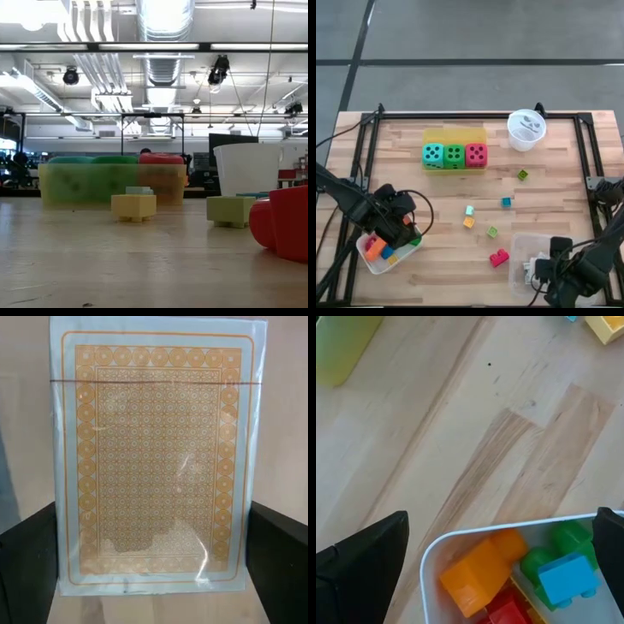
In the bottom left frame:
Quick one: in the hand's frame, is the card at (156,462) up or down from the tool line, and how far?
(1) 2.6 cm up
(2) 2.6 cm down
(1) 2.6 cm up

